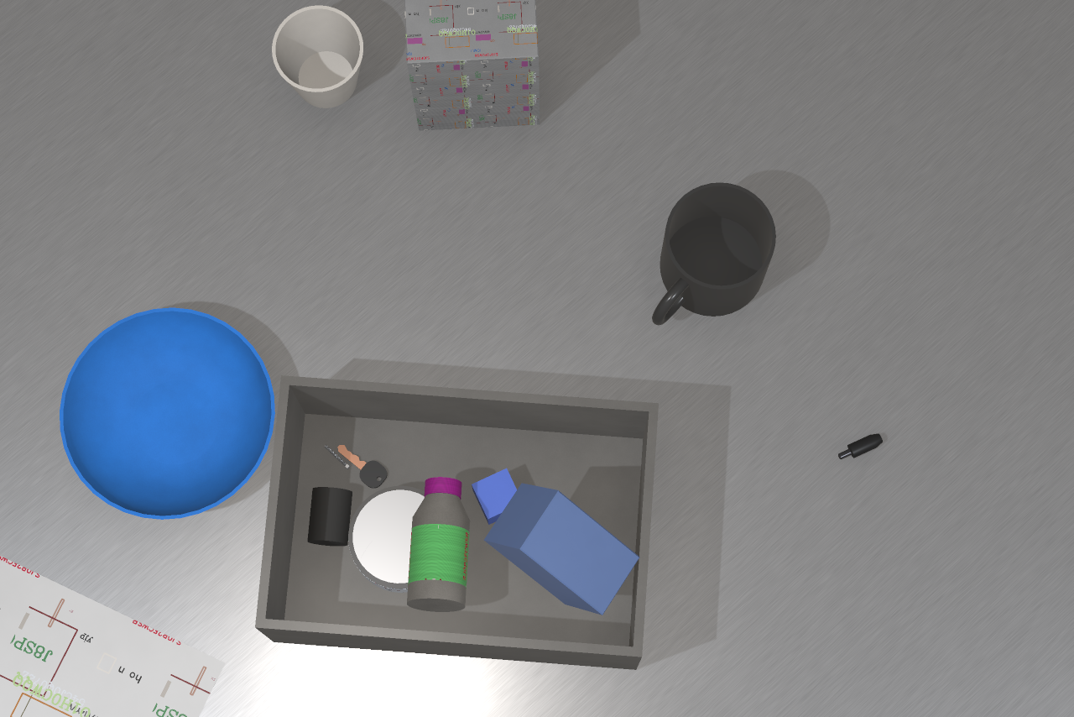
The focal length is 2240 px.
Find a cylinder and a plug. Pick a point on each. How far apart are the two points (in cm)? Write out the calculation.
Cylinder: pixel (330, 516), depth ≈ 183.6 cm
Plug: pixel (862, 446), depth ≈ 187.0 cm
Gap across the image ≈ 44.5 cm
Depth gap = 187.0 − 183.6 = 3.4 cm
Total distance = √(gap across the image² + depth gap²) = √(44.5² + 3.4²) = 44.6 cm
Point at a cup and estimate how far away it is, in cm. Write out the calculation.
Pixel: (319, 54)
Edges: (286, 18), (355, 86)
Size in the image = √((355 − 286)² + (86 − 18)²) = 97 px
Actual size ≈ 8.2 cm
Depth = focal length × actual size ÷ size in the image = 2240 × 8.2 ÷ 97 = 189.4 cm
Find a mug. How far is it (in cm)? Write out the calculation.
Pixel: (715, 251)
Edges: (708, 315), (727, 183)
Size in the image = √((727 − 708)² + (315 − 183)²) = 133 px
Actual size ≈ 11.5 cm
Depth = focal length × actual size ÷ size in the image = 2240 × 11.5 ÷ 133 = 193.7 cm
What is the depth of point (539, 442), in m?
1.882
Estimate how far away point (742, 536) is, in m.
1.867
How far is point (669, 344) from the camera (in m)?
1.903
